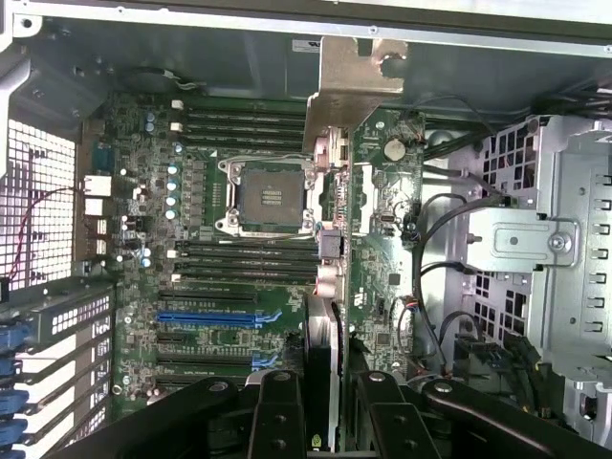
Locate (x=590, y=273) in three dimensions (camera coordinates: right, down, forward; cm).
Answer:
(22.2, 3.0, 29.0)

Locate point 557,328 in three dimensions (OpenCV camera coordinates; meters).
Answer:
(0.197, 0.074, 0.290)

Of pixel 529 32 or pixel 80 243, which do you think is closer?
pixel 529 32

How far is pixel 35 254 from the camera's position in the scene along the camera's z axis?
0.266m

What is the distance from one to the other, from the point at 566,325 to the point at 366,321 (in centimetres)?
16.2

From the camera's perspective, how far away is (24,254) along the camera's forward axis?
25.4 cm

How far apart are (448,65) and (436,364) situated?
0.871 feet

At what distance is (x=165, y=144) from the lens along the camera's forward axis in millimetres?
350

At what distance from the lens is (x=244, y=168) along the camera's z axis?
35.1cm

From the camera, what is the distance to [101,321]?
1.079 feet

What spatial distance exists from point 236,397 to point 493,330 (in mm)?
311

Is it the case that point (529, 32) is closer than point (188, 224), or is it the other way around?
point (529, 32)

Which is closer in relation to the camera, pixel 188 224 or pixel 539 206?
pixel 539 206

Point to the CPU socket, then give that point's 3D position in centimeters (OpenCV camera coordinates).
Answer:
(269,196), at (-3.4, -3.5, 35.3)

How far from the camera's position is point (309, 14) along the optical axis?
20.5cm

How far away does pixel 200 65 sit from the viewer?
27.9 cm

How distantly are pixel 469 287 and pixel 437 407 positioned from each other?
1.025ft

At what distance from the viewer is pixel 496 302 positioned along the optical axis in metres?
0.336

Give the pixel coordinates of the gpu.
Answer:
(325, 281)
